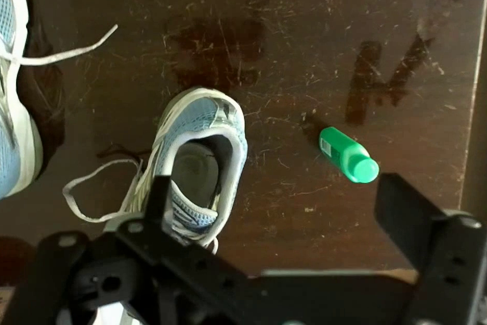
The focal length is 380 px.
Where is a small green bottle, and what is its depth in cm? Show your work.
Pixel: (345, 153)
Endpoints: (336, 166), (359, 144)
Apparent size = √((359 - 336)² + (166 - 144)²) = 32 px
Physical size ≈ 3.1 cm
Depth = focal length × physical size / apparent size = 380 × 3.1 / 32 = 36.8 cm
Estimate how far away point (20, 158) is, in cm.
38.7
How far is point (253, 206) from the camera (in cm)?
44.2
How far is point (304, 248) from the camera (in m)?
0.46
